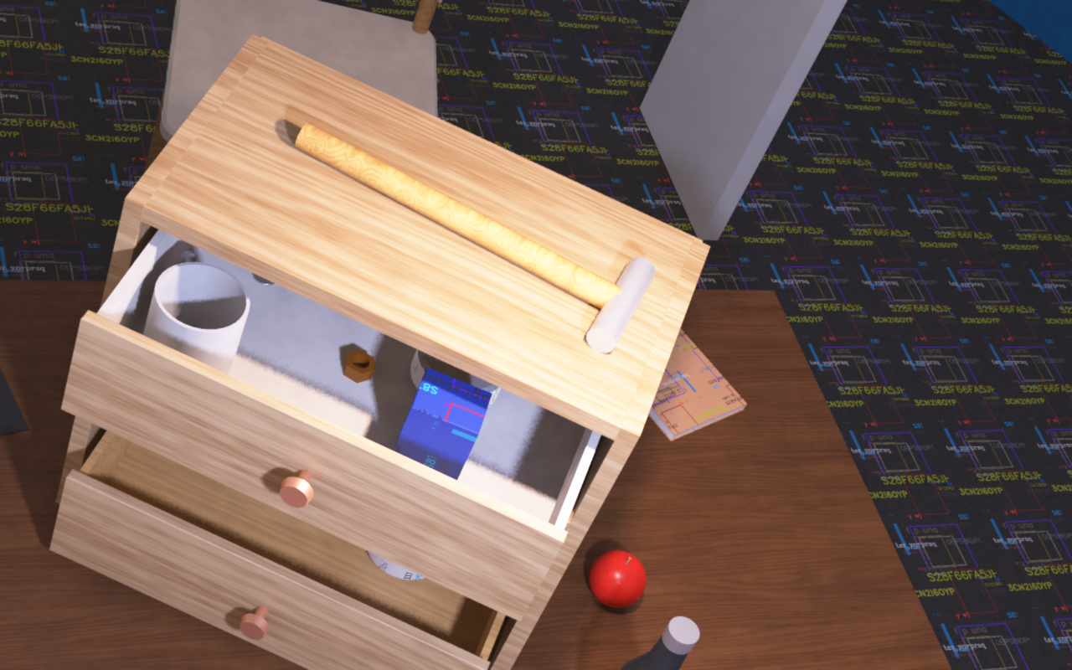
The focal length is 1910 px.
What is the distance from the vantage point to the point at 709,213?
3803 millimetres

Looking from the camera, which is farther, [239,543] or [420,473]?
[239,543]

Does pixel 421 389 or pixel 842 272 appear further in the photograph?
pixel 842 272

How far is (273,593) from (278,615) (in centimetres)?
3.0

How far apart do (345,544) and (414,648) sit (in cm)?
21.3

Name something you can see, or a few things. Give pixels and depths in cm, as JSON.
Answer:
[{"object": "hammer", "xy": [493, 236], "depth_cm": 168.3}, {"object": "mug", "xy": [201, 308], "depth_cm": 168.9}]

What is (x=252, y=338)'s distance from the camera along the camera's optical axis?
172.2 centimetres

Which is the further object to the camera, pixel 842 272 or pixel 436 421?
pixel 842 272

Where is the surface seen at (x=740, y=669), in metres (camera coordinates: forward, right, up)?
(2.022, 0.217, -0.355)

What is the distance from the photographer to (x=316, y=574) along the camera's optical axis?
190.7cm

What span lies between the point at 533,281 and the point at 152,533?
0.429m

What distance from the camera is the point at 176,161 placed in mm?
1650

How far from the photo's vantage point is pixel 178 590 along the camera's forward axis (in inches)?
71.24

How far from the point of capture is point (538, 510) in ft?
5.548

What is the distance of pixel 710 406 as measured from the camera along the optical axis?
2.261m

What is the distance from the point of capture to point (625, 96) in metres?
4.100

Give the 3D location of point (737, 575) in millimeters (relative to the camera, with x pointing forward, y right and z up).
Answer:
(2111, 223, -267)

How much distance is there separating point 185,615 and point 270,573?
0.146m
